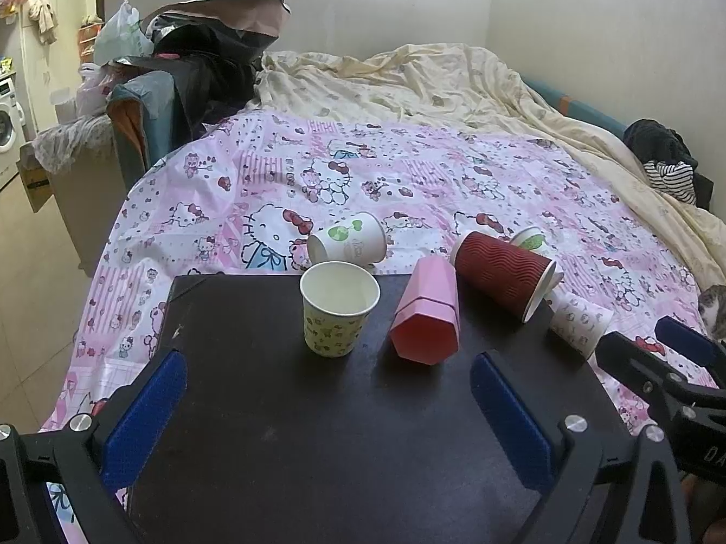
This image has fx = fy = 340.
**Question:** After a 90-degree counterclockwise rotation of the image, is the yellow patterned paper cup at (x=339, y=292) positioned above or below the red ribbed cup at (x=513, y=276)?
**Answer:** Below.

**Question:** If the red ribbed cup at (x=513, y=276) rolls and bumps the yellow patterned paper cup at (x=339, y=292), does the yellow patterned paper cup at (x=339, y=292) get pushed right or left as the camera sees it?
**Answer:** Left.

